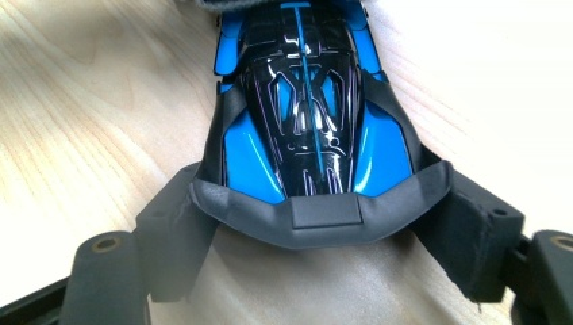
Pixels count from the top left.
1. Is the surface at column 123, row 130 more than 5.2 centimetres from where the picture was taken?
Yes.
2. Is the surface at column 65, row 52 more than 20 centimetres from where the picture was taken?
No.
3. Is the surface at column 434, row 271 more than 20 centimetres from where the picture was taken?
No.
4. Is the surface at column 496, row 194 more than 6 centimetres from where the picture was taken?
Yes.
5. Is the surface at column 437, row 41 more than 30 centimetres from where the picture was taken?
No.
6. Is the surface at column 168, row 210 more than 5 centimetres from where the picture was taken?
Yes.
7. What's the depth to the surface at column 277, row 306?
9.1 centimetres.
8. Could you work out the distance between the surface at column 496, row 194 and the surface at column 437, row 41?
8.6 centimetres.
